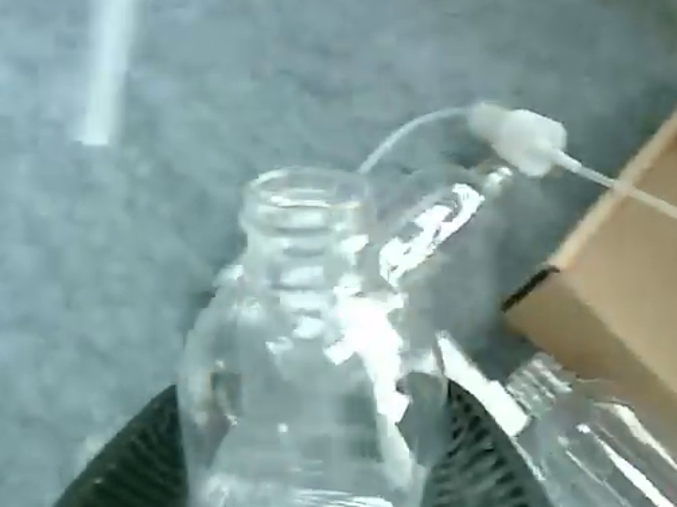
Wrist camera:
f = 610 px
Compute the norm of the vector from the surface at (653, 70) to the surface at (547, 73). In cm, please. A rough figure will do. Straight line: 6 centimetres.
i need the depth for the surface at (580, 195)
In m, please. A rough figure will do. Approximately 0.27 metres.
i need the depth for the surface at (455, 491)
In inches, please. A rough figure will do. Around 4 inches.
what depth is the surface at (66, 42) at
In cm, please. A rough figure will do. About 25 centimetres from the camera.
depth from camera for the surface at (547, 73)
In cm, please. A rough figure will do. Its depth is about 30 centimetres.
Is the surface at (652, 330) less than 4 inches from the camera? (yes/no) No
